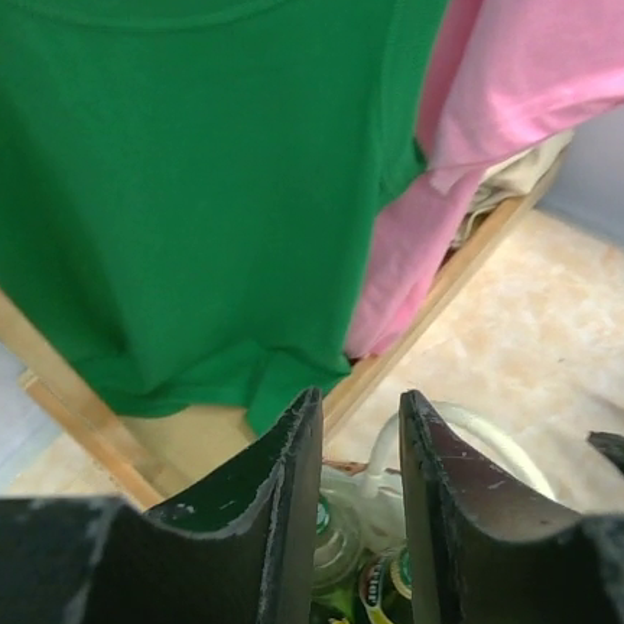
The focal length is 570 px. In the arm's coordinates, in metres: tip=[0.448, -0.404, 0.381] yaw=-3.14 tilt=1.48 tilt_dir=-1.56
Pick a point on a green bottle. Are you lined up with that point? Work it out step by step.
Green bottle: at (330, 623)
Where the gripper would land if lowered vertically: (378, 577)
Error right in the image ≈ -0.029 m
Error up in the image ≈ -0.023 m
Image right, in the arm's axes = (cos(yaw), sin(yaw)) = (cos(-3.14), sin(-3.14)) = (-1.000, -0.002)
Image up, in the arm's axes = (-sin(yaw), cos(yaw)) = (0.002, -1.000)
Move = error right × image right + error up × image up = -0.029 × (-1.000, -0.002) + (-0.023) × (0.002, -1.000) = (0.029, 0.023) m
Target = tip + move = (0.448, -0.404) + (0.029, 0.023) = (0.477, -0.381) m
Distance to move = √(0.029² + 0.023²) = 0.037 m
Lined up (within 0.02 m)? 0.037 ≥ 0.02, so no
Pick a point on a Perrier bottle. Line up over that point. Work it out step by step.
Perrier bottle: at (384, 623)
Where the gripper would land if lowered vertically: (378, 577)
Error right in the image ≈ 0.003 m
Error up in the image ≈ -0.022 m
Image right, in the arm's axes = (cos(yaw), sin(yaw)) = (cos(-3.14), sin(-3.14)) = (-1.000, -0.002)
Image up, in the arm's axes = (-sin(yaw), cos(yaw)) = (0.002, -1.000)
Move = error right × image right + error up × image up = 0.003 × (-1.000, -0.002) + (-0.022) × (0.002, -1.000) = (-0.003, 0.022) m
Target = tip + move = (0.448, -0.404) + (-0.003, 0.022) = (0.445, -0.382) m
Distance to move = √((-0.003)² + 0.022²) = 0.022 m
Lined up to begin with (within 0.02 m)? 0.022 ≥ 0.02, so no
